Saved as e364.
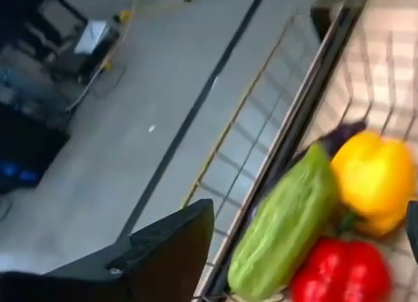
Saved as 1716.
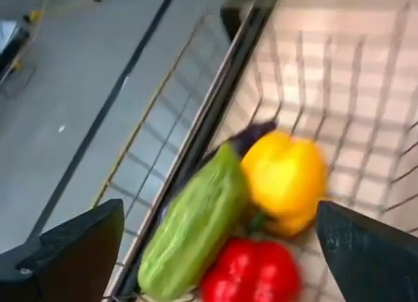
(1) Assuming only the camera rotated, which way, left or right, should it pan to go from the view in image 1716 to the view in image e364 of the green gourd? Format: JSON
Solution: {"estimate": "left"}
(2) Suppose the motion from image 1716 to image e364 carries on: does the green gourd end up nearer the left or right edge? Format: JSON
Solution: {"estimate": "right"}
